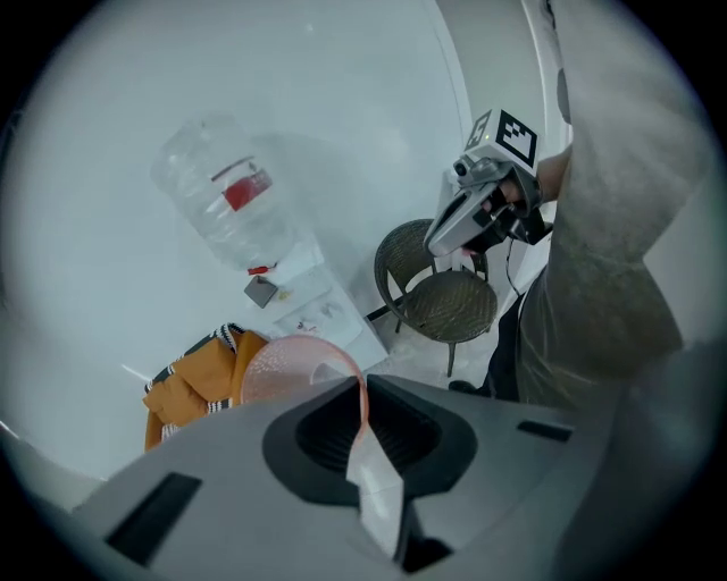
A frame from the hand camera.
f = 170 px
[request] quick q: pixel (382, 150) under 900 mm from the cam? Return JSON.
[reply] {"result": true}
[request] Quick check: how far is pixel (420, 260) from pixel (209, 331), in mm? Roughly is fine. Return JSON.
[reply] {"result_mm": 1296}
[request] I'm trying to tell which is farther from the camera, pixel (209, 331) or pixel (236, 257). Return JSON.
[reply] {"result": "pixel (209, 331)"}
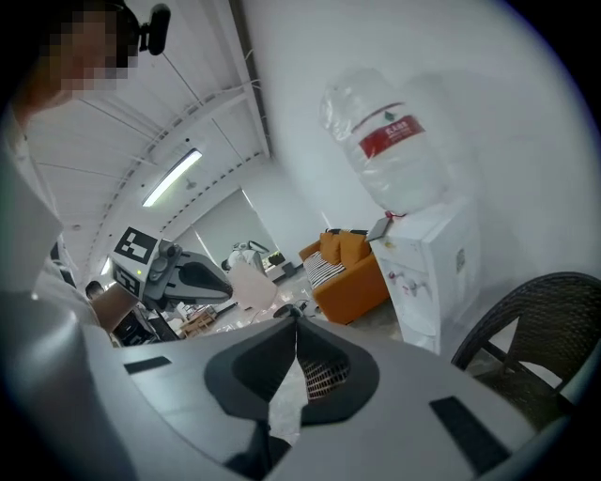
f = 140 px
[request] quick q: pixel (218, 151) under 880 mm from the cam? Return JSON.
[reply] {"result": false}
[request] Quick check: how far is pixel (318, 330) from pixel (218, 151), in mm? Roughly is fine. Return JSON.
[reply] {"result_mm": 2999}
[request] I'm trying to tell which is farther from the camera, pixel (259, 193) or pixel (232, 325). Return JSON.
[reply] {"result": "pixel (259, 193)"}
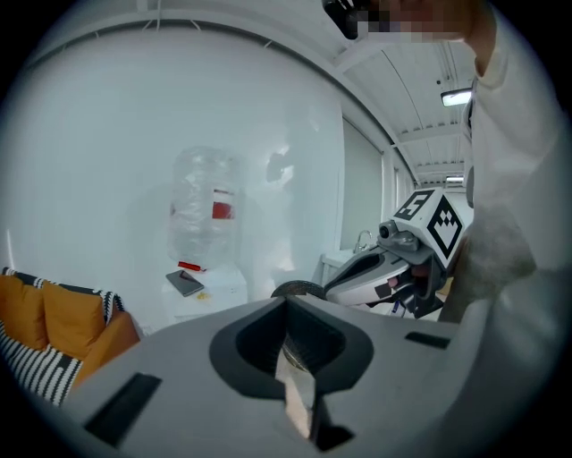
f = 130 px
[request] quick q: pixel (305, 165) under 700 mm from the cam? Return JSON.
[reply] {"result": false}
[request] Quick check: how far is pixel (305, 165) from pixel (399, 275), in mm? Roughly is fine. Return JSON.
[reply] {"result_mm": 1011}
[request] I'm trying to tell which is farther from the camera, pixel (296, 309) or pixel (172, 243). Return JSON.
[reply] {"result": "pixel (172, 243)"}
